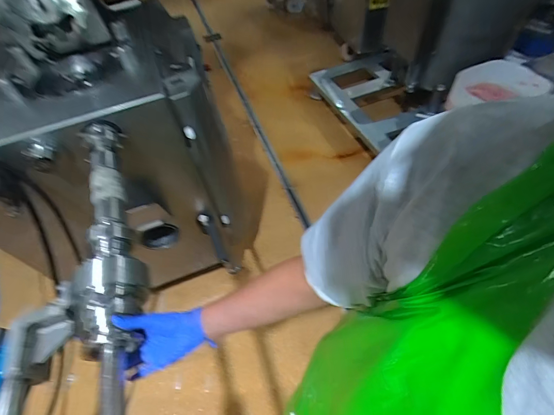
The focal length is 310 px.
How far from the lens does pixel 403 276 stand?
0.216m

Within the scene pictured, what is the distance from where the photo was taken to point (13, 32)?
83.9 centimetres

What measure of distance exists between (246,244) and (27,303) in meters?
1.099

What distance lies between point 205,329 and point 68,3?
3.064 ft

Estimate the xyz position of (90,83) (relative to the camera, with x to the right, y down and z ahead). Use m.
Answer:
(-0.550, -0.367, 0.905)

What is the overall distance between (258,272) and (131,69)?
1094 millimetres

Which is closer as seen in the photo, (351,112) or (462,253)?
(462,253)

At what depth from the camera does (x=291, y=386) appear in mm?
1310

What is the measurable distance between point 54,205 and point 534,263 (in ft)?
3.360

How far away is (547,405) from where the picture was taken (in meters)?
0.139

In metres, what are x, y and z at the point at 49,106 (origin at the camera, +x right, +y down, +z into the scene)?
(-0.650, -0.290, 0.876)

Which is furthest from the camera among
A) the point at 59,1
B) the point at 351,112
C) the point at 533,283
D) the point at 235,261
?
the point at 351,112

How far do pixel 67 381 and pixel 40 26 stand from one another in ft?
4.463

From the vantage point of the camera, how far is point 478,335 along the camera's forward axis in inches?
6.81

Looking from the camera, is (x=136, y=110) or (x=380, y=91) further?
(x=380, y=91)

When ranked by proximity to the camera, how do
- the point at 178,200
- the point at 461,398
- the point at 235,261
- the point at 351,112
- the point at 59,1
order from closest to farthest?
1. the point at 461,398
2. the point at 59,1
3. the point at 178,200
4. the point at 235,261
5. the point at 351,112

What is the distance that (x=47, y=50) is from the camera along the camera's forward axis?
0.919m

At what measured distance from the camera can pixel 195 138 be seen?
0.958 metres

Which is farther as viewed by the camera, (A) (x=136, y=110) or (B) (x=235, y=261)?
(B) (x=235, y=261)

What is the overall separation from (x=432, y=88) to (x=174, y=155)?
1508mm

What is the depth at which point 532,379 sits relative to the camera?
14.4cm

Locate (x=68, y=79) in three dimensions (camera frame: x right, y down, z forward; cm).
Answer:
(-61.4, -37.7, 90.1)

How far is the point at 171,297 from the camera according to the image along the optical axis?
1.522m
